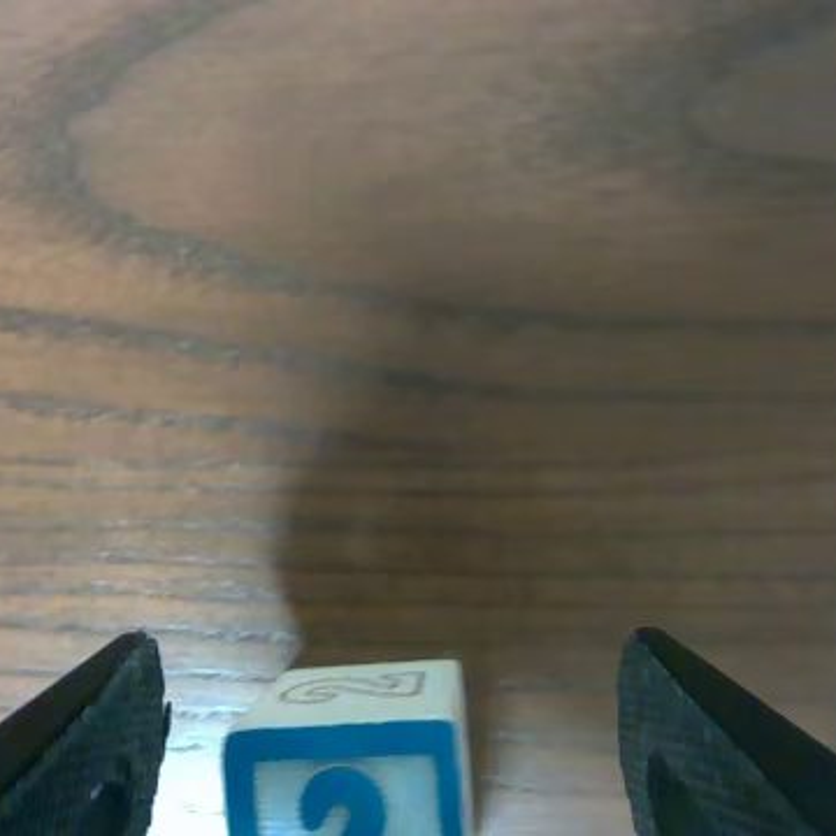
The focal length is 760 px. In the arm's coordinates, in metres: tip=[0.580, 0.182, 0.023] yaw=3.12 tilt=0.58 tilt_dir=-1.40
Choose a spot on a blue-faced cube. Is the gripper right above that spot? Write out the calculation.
Blue-faced cube: pixel (344, 753)
Going straight down, the gripper lands at: (379, 691)
Offset right in the image: about -0.003 m
Offset up in the image: about -0.006 m
Image right, in the arm's axes = (cos(yaw), sin(yaw)) = (cos(3.12), sin(3.12)) = (-1.000, 0.022)
Image up, in the arm's axes = (-sin(yaw), cos(yaw)) = (-0.022, -1.000)
Move = offset right * image right + offset up * image up = -0.003 * (-1.000, 0.022) + (-0.006) * (-0.022, -1.000) = (0.003, 0.006) m
Goal = tip + move = (0.580, 0.182) + (0.003, 0.006) = (0.583, 0.188) m
Distance to move = sqrt(0.003^2 + 0.006^2) = 0.007 m
Lined up (within 0.02 m)? 0.007 < 0.02, so yes
